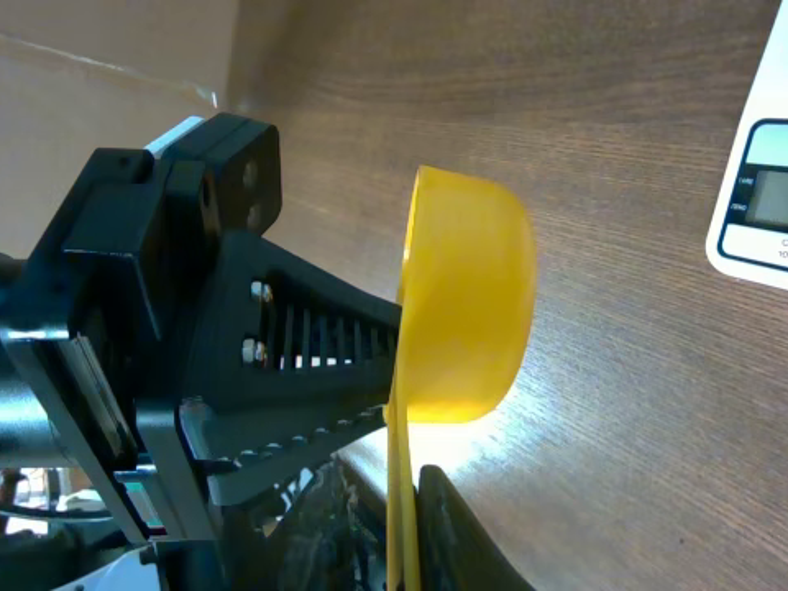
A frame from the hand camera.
Operator: In the camera view, which horizontal direction from the yellow scoop near (467, 278) is the gripper in?
Robot: left
Operator: Can you tell me whether moving the gripper 2.1 cm forward would bring its fingertips beyond the yellow scoop near (467, 278)?
Robot: no
